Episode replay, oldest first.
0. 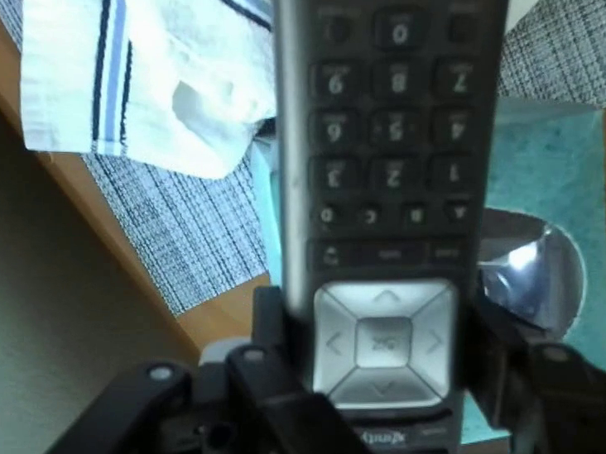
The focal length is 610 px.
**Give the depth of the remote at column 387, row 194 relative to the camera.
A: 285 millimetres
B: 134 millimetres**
B

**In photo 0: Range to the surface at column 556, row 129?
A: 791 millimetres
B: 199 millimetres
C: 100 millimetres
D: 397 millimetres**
B

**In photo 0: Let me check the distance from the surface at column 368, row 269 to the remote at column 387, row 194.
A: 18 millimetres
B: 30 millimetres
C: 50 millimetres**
A

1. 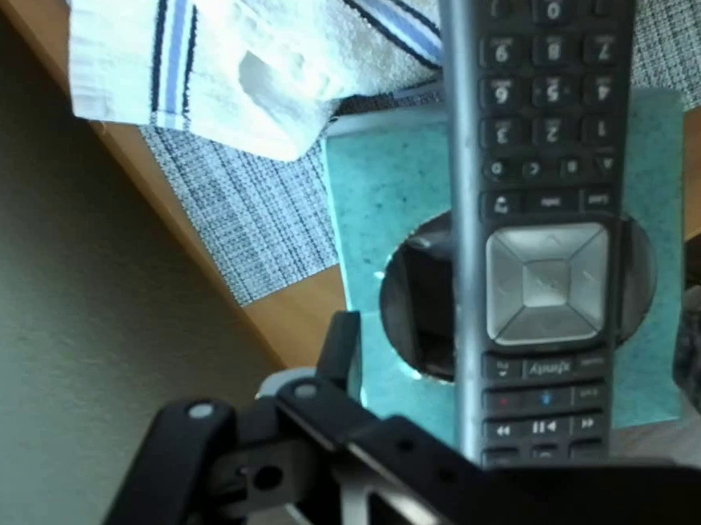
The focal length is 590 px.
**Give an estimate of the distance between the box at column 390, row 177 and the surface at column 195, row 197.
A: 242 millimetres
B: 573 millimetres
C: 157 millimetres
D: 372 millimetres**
C

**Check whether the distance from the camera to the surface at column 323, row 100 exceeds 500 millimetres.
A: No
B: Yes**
A

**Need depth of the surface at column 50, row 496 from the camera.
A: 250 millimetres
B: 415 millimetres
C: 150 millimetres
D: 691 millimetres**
A

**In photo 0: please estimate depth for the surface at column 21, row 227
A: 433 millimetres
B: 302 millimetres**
B

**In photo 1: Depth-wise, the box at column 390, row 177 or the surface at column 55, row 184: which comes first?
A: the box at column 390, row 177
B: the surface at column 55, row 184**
A

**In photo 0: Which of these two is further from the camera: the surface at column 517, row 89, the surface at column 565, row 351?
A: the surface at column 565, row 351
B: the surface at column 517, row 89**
B

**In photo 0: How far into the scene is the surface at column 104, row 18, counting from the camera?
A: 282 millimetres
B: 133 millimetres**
A

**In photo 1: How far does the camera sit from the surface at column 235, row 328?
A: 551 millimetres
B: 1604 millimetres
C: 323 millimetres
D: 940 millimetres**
C

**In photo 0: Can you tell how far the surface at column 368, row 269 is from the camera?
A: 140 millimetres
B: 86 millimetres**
A

